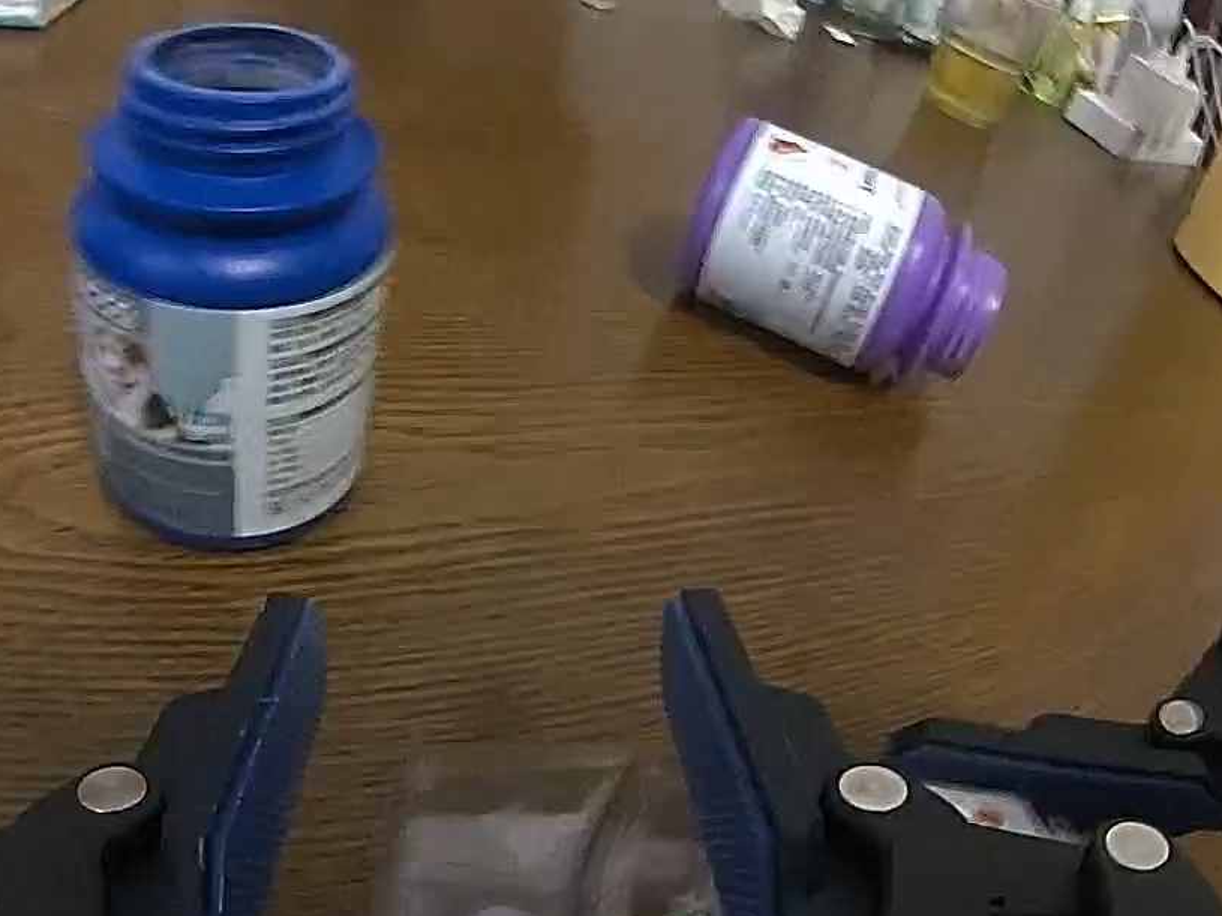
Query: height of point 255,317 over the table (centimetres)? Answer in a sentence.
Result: Its height is 6.4 cm.
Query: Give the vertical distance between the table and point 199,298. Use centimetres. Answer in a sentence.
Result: Its height is 6.7 cm.
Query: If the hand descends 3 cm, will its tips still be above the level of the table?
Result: yes
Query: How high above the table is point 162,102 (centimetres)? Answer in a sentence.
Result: It's 9.6 cm up.
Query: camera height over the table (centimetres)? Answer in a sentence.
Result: It's 15.9 cm up.
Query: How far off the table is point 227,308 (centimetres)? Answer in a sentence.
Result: It's 6.5 cm up.
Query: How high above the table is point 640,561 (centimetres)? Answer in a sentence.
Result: Its height is 0.0 cm.
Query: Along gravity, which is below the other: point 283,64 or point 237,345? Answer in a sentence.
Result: Point 237,345 is lower.
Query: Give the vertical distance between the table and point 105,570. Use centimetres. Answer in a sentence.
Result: It's 0.0 cm up.
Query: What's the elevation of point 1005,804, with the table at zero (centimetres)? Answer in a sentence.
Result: Its height is 4.9 cm.
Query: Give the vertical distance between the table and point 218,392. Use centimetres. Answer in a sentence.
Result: Its height is 4.8 cm.
